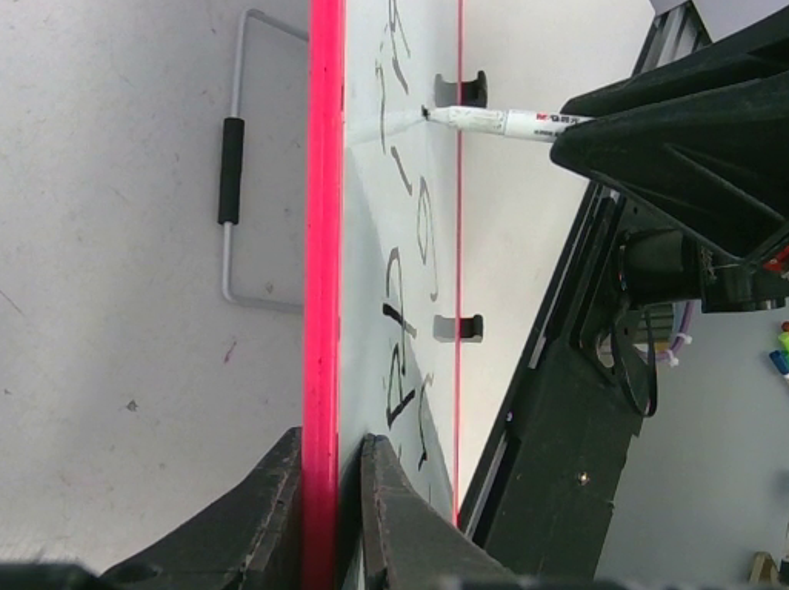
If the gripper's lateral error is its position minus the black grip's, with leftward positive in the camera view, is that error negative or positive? negative
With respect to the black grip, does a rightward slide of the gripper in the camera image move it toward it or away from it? away from it
